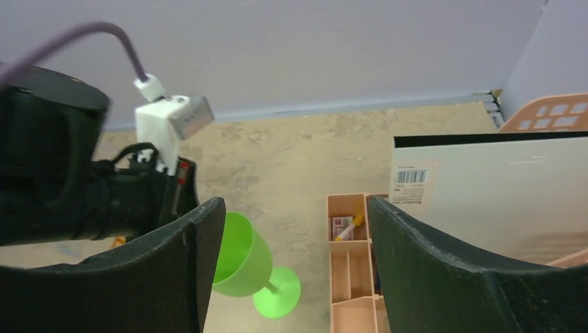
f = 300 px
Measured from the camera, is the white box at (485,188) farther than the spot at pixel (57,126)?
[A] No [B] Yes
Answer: [B] Yes
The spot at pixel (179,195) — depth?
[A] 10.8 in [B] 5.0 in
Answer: [A] 10.8 in
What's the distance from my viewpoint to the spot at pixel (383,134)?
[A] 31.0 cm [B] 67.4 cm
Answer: [B] 67.4 cm
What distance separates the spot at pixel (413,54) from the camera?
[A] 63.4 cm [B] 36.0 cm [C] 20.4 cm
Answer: [A] 63.4 cm
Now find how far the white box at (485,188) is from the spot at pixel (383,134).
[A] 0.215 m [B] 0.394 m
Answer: [B] 0.394 m
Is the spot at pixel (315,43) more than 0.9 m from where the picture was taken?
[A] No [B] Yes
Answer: [A] No
